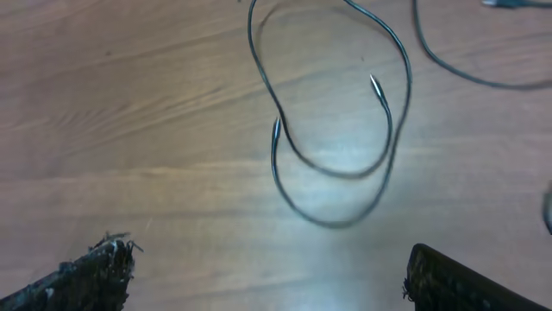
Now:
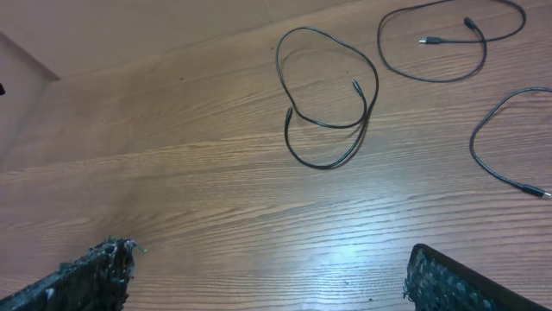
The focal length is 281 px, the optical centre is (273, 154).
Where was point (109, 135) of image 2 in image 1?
[27, 145]
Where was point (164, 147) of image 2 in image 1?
[106, 172]
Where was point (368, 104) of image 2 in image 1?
[395, 123]
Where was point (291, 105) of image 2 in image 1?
[278, 116]
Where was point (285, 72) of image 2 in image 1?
[265, 50]
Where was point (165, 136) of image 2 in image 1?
[104, 154]
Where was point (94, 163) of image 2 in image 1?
[18, 189]
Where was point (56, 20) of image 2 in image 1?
out of view
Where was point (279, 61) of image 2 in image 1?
[253, 29]
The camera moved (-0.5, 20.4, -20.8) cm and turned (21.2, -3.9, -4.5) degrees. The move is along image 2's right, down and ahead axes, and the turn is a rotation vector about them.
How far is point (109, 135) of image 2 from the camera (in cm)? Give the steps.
Match in image 1: (27, 145)
Lens distortion: small
Corrected for the turn = (27, 145) rotated by (-21.2, 3.9, 4.5) degrees = (47, 231)
Parallax in y = 231 - 135 = 96 px
Pixels from centre = 231 - 154 = 77 px
Depth = (focal length · move down - pixels from centre · move ahead) / parallax = (281 · 20.4 - 77 · (-20.8)) / 96 = (5732.4 - (-1601.6)) / 96 = 7334 / 96 = 76.4 cm
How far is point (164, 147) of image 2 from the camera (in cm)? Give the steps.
Match in image 1: (106, 172)
Lens distortion: small
Corrected for the turn = (106, 172) rotated by (-21.2, 3.9, 4.5) degrees = (113, 267)
Parallax in y = 267 - 147 = 120 px
Pixels from centre = 267 - 154 = 113 px
Depth = (focal length · move down - pixels from centre · move ahead) / parallax = (281 · 20.4 - 113 · (-20.8)) / 120 = (5732.4 - (-2350.4)) / 120 = 8082.8 / 120 = 67.4 cm
